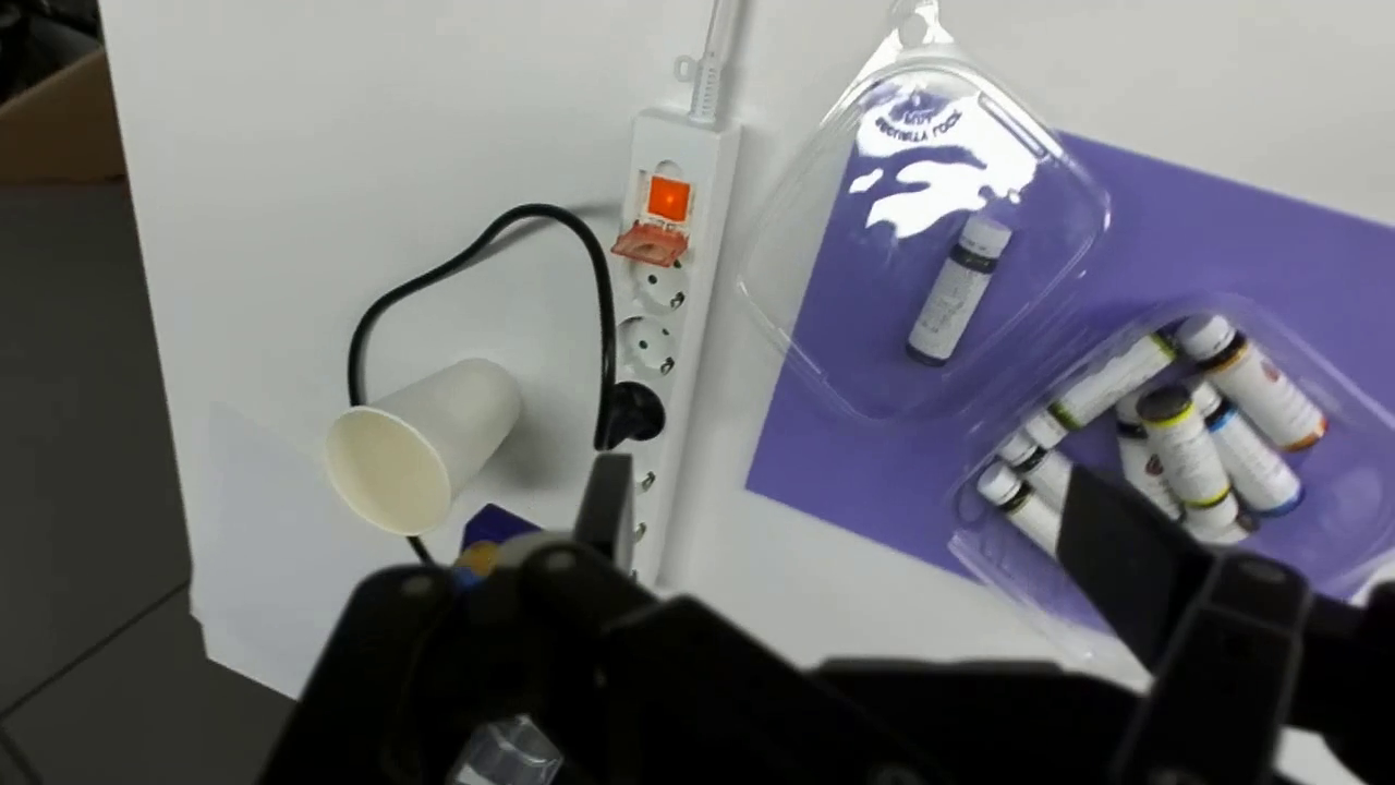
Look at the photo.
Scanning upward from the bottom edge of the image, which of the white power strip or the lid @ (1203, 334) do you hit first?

the lid

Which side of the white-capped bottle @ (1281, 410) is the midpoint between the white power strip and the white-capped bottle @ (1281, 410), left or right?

left

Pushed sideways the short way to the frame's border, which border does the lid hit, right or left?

right

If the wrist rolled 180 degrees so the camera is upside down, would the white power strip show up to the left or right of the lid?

right

